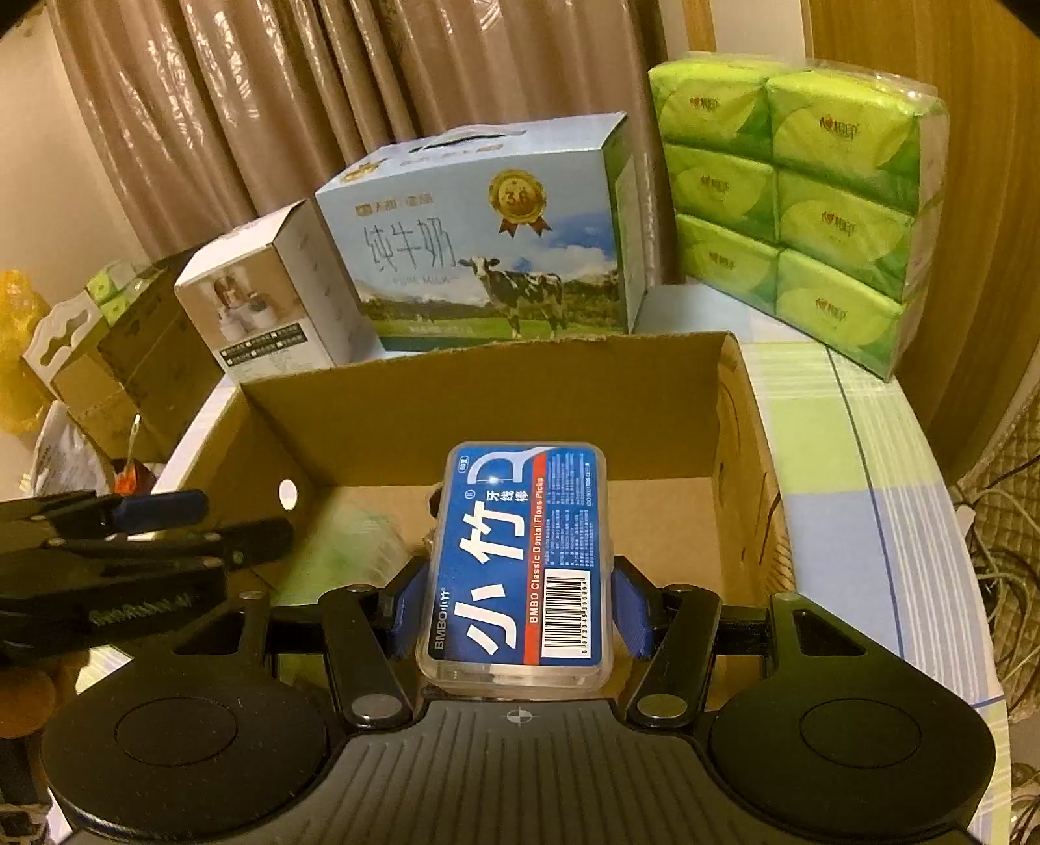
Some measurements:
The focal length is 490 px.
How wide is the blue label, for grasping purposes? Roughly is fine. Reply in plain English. About 4 cm, judging by the image.
